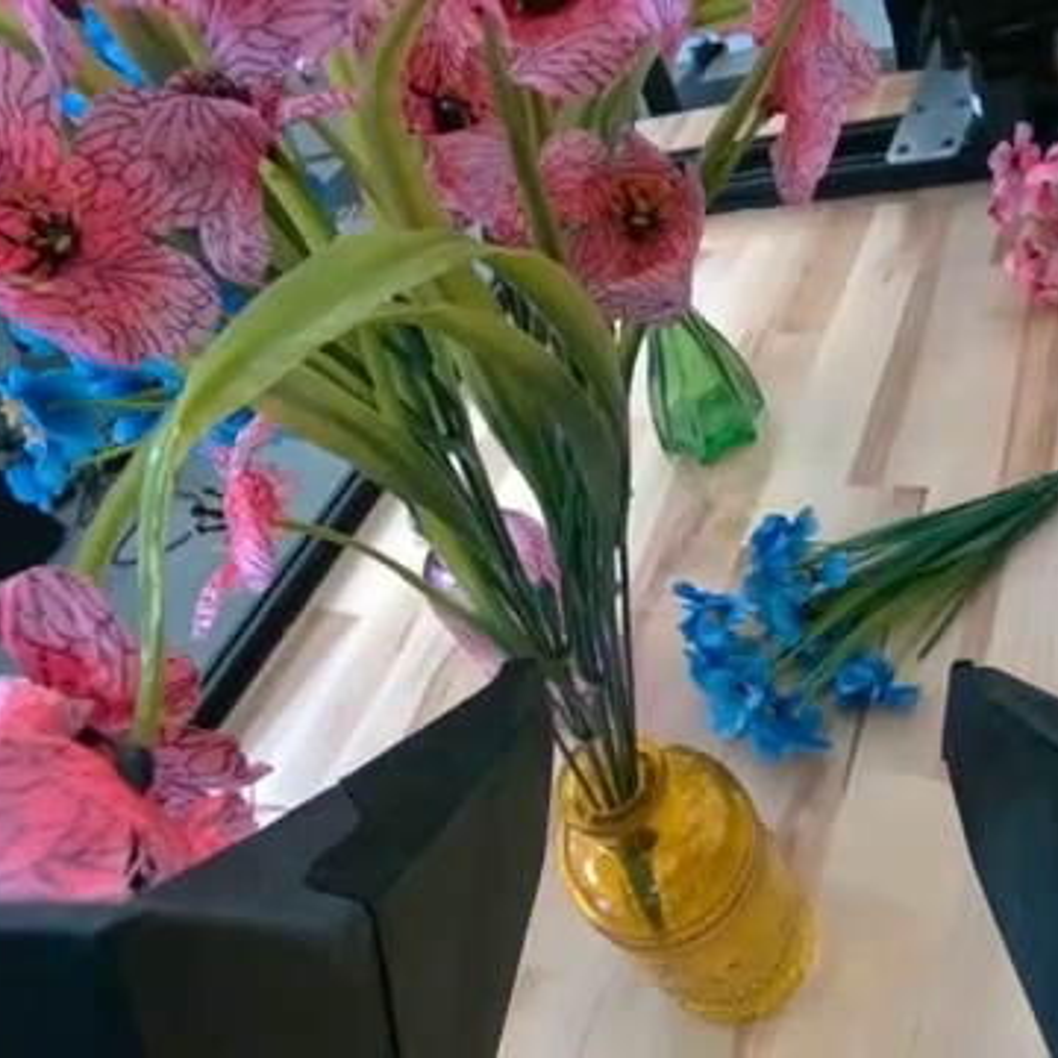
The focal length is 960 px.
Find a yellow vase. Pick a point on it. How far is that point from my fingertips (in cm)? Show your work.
Where the fingertips would meet: at (754, 704), depth ≈ 11.0 cm
Yellow vase: at (674, 868), depth ≈ 28.4 cm
Forward = object depth - fingertip depth = 28.4 - 11.0 = 17.4 cm
Right of the fingertips ≈ -0.8 cm
Down from the fingertips ≈ 8.0 cm
Distance = √(forward² + right² + down²) = √(17.4² + (-0.8)² + 8.0²) = 19.2 cm
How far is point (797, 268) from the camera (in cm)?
64.3
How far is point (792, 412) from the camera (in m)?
0.548
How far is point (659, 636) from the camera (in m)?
0.471
